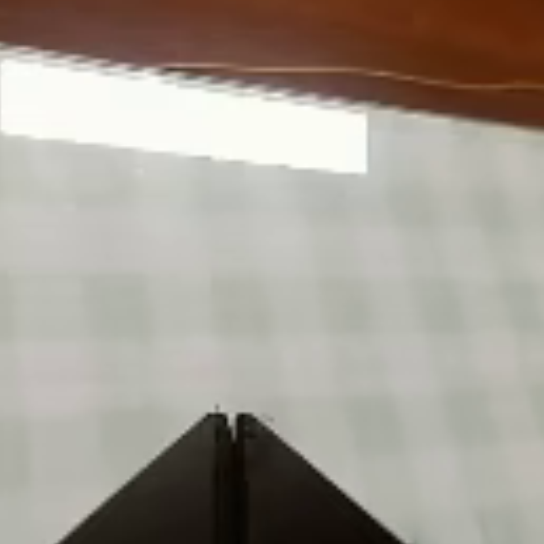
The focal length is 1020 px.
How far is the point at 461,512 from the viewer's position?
1.987ft

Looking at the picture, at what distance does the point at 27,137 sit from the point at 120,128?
0.183 ft

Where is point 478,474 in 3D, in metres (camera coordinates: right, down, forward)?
(0.126, 0.124, 0.619)

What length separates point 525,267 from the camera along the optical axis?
0.706m

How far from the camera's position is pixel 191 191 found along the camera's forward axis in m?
0.576

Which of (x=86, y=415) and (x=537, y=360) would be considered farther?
(x=537, y=360)

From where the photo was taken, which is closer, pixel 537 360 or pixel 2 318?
pixel 2 318

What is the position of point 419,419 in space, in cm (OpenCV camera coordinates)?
(8.8, 8.8, 60.3)

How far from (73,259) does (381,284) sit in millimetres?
202

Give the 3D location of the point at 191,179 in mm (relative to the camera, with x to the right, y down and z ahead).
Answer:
(-46, -53, 579)

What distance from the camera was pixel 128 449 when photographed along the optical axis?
0.505 m

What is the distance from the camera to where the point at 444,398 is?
620mm

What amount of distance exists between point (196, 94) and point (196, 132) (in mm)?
26

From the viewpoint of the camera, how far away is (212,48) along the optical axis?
62.4 cm

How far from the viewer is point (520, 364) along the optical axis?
2.189 ft

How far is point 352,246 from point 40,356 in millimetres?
216

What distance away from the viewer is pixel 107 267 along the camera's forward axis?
529mm

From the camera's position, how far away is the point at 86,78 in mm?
563

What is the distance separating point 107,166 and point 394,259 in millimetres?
196

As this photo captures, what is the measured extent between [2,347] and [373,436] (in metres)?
0.217
